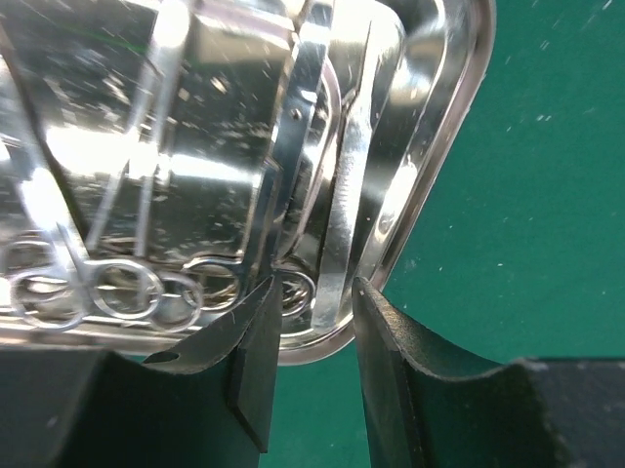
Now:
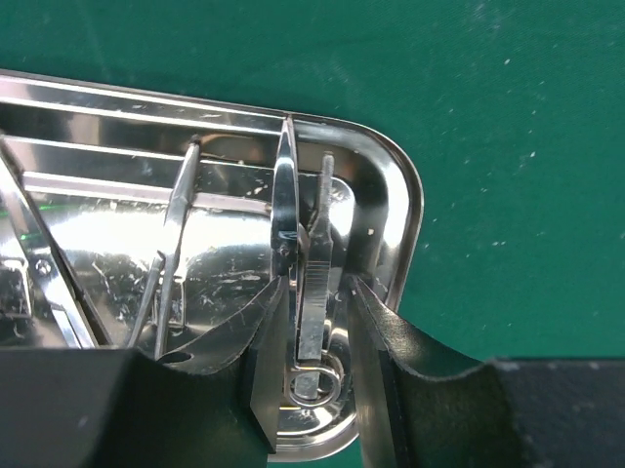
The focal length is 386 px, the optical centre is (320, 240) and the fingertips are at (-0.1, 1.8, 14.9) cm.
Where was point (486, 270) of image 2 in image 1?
[522, 151]
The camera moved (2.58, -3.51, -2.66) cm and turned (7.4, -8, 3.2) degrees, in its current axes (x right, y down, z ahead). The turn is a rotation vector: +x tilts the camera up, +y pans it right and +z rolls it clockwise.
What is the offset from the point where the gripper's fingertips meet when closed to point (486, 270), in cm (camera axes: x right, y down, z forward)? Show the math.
Same point in image 1: (522, 151)
Lens distortion: small
Without the rotation = (522, 151) rotated by (-7.4, 8, -3.2) degrees = (586, 184)
Shift in x = 586 - 486 = 100 px
Pixels from centre = 586 - 320 = 266 px
Depth = (focal length * move right - pixels from centre * move ahead) / shift = (386 * 2.58 - 266 * (-2.66)) / 100 = (995.88 - (-707.56)) / 100 = 1703.44 / 100 = 17.0 cm
Right of the camera = (x - centre x) * depth / focal length = (486 - 320) * 17.0 / 386 = 7.3 cm
Down from the camera = (y - centre y) * depth / focal length = (270 - 240) * 17.0 / 386 = 1.3 cm
Offset = (right, down, depth) - fingertips = (7.3, 1.3, 17.0) - (-0.1, 1.8, 14.9) = (7.4, -0.5, 2.1) cm
Is that point where the fingertips would close? no
